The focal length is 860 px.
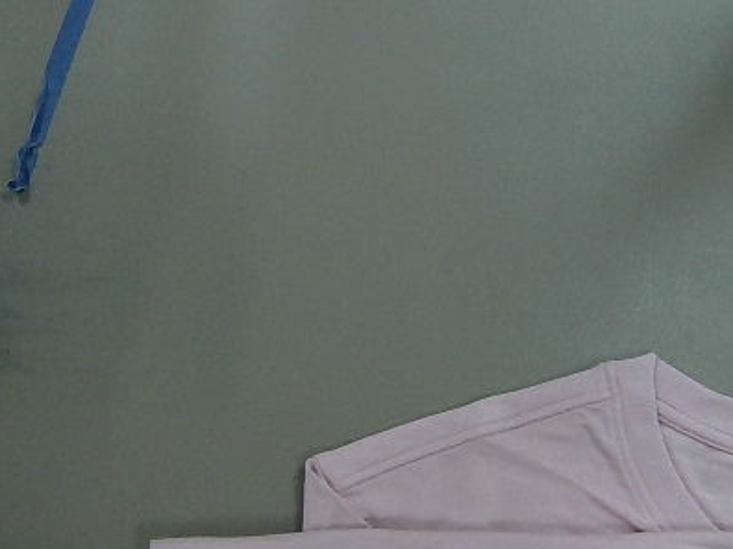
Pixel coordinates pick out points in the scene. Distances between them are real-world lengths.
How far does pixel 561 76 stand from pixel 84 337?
0.829 ft

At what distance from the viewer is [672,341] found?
38.0cm

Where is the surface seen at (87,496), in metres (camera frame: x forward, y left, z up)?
(0.325, 0.105, -0.084)

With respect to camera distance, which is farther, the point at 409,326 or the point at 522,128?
the point at 522,128

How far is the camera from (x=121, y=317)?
35.1cm

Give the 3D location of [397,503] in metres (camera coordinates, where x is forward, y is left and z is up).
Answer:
(0.338, -0.012, -0.091)

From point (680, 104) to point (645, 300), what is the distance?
0.354ft

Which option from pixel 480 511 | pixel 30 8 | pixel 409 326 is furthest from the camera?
pixel 30 8

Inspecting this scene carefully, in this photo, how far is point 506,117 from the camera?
1.343 ft

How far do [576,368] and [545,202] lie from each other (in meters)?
0.079

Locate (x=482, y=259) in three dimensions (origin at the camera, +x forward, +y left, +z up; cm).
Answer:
(38.1, -5.1, 0.7)

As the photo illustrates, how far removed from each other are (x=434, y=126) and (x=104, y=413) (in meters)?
0.193

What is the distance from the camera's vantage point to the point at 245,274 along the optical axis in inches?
14.36

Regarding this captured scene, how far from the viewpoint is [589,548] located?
33.9 cm

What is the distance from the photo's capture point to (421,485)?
0.342 meters

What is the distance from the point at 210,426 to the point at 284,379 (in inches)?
1.36

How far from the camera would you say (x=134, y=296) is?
35.5 cm

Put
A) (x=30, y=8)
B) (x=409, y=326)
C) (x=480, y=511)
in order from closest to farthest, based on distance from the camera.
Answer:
(x=480, y=511)
(x=409, y=326)
(x=30, y=8)

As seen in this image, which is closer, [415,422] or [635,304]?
[415,422]

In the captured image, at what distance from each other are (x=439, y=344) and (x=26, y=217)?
0.592ft

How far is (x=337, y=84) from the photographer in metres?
0.403

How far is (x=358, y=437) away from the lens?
13.67 inches
